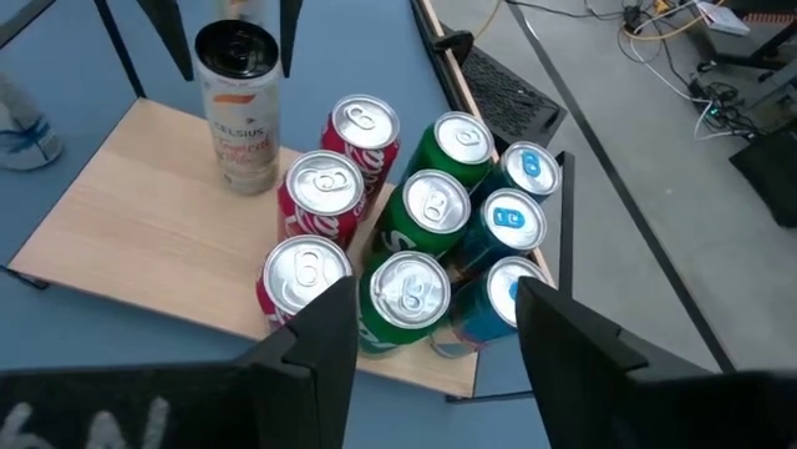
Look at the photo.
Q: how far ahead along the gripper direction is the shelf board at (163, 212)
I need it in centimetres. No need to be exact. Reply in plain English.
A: Along the gripper's pointing direction, the shelf board at (163, 212) lies ahead of the fingertips by 25 centimetres.
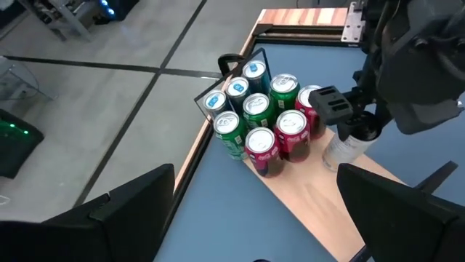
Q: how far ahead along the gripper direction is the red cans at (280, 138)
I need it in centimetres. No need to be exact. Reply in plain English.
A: Along the gripper's pointing direction, the red cans at (280, 138) lies ahead of the fingertips by 33 centimetres.
